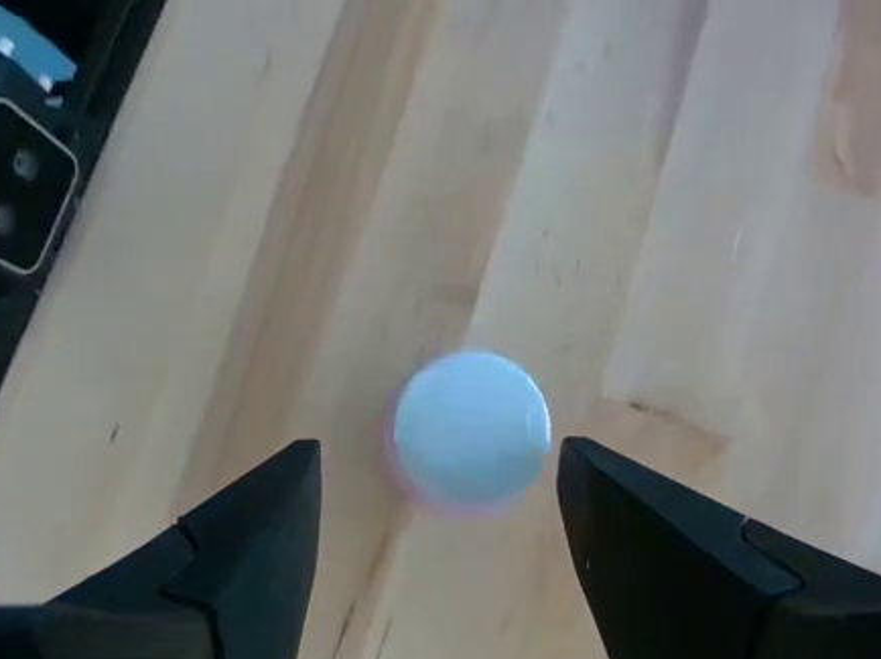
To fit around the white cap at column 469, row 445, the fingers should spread 27 millimetres.
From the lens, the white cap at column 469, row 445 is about 113 millimetres away.
